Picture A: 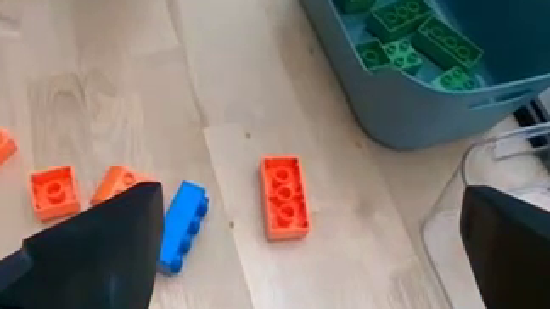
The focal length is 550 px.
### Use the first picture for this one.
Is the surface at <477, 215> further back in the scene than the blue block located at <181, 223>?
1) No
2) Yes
1)

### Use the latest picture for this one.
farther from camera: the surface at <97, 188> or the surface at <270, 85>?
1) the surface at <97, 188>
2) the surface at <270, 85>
2)

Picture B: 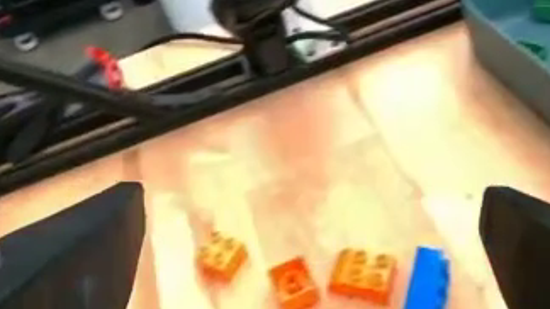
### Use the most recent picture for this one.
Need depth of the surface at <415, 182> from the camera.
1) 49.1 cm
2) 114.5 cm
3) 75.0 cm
1)

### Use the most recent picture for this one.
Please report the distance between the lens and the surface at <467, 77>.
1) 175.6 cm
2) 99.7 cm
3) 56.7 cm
3)

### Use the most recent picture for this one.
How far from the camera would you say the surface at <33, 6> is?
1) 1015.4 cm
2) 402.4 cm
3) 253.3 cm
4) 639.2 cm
3)

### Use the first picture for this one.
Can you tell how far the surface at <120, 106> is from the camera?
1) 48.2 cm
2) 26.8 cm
1)

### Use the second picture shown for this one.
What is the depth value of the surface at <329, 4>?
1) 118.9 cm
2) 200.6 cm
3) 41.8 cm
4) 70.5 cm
4)

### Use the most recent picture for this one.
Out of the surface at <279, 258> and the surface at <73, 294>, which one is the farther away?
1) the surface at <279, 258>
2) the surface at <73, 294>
1)

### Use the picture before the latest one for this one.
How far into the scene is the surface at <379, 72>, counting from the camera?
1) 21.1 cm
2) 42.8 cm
2)

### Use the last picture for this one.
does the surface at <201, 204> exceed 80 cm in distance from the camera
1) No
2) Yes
1)

